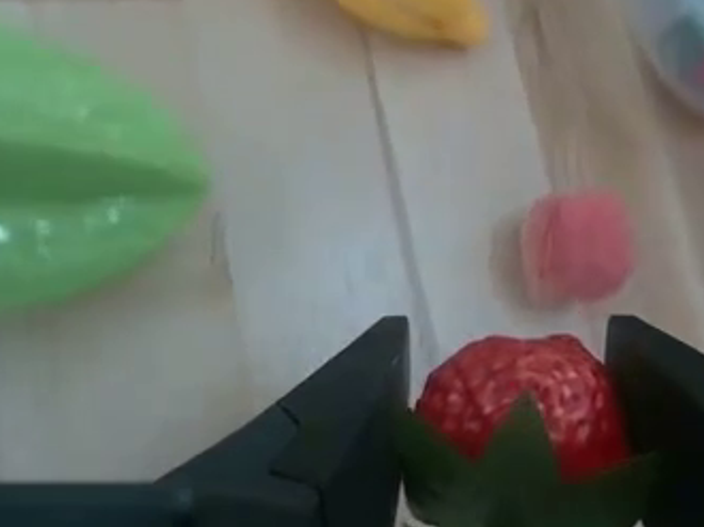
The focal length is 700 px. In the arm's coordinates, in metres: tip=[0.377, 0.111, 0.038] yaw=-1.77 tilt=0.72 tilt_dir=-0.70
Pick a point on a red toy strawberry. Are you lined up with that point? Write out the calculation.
Red toy strawberry: pixel (519, 395)
Spot straight below the gripper: (512, 342)
Offset right in the image ≈ -0.009 m
Offset up in the image ≈ -0.009 m
Image right, in the arm's axes = (cos(yaw), sin(yaw)) = (cos(-1.77), sin(-1.77)) = (-0.198, -0.980)
Image up, in the arm's axes = (-sin(yaw), cos(yaw)) = (0.980, -0.198)
Move = offset right × image right + offset up × image up = -0.009 × (-0.198, -0.980) + (-0.009) × (0.980, -0.198) = (-0.007, 0.011) m
New position = tip + move = (0.377, 0.111) + (-0.007, 0.011) = (0.370, 0.122) m
Length of the move = √((-0.007)² + 0.011²) = 0.013 m
Lined up (within 0.02 m)? 0.013 < 0.02, so yes
